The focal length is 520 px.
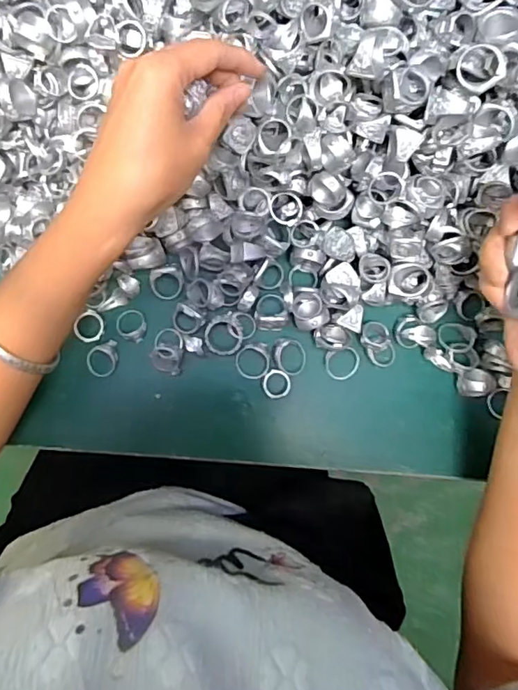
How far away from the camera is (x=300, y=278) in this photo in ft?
1.314

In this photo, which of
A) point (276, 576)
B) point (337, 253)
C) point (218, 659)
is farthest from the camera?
point (337, 253)

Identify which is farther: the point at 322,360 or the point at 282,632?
the point at 322,360

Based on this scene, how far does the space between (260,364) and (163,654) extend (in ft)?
0.684

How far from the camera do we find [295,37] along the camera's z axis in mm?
324

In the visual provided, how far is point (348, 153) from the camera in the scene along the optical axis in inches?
12.92

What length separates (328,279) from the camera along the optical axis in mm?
375

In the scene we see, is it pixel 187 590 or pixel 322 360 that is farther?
pixel 322 360

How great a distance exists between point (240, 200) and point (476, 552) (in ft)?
0.931

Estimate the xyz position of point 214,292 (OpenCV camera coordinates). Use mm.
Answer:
(-34, -40, 380)

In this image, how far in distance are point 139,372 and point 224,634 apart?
19.7 cm

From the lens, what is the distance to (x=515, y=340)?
1.075 feet

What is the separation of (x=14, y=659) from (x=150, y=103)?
9.66 inches

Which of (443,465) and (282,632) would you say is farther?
(443,465)

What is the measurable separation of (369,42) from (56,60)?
192 millimetres

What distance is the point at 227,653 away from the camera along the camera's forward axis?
235 millimetres

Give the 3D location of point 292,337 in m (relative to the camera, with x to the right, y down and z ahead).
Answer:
(0.023, -0.008, 0.395)

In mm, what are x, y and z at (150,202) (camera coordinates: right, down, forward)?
(-55, -73, 253)

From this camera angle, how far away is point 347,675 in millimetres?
240

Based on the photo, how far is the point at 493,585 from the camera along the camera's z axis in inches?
14.48

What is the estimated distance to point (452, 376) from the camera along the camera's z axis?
1.327 ft

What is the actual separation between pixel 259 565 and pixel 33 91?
0.328 metres

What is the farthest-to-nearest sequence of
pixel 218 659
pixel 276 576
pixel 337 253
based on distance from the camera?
pixel 337 253 > pixel 276 576 > pixel 218 659
